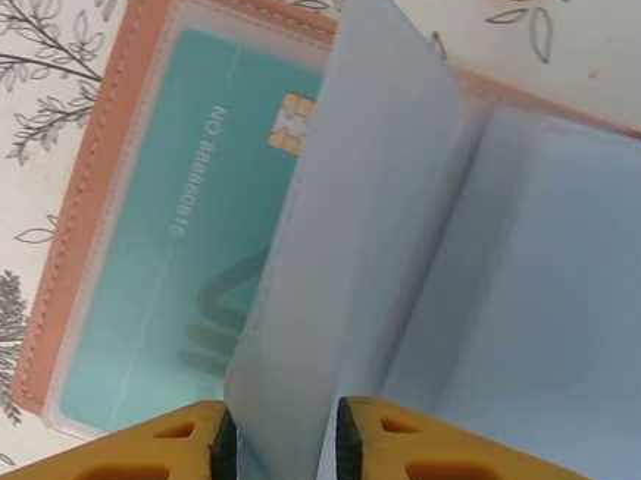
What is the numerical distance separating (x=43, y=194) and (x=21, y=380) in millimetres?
46

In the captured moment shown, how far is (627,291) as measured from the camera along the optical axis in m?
0.108

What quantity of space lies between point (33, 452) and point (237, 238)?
7.5cm

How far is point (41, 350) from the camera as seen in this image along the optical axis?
13.3 cm

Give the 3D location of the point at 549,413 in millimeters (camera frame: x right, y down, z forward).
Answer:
(43, 32, 112)

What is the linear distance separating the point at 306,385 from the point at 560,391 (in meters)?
0.051

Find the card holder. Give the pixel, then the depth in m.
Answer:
(102,160), 0.124 m

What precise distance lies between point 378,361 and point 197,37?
77 mm

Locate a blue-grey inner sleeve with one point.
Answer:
(363,191)

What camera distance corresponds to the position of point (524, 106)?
11.7 cm

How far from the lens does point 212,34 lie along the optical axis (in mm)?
119

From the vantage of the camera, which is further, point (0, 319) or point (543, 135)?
point (0, 319)

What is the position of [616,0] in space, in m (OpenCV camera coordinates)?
(0.058, -0.047, 0.114)

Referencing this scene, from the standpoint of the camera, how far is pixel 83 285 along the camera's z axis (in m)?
0.129

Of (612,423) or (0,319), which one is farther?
(0,319)

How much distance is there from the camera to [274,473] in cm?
9.5

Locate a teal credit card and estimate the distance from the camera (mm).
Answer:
[187, 235], 124 mm

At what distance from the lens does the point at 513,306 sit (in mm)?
110

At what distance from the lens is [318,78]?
11.9cm
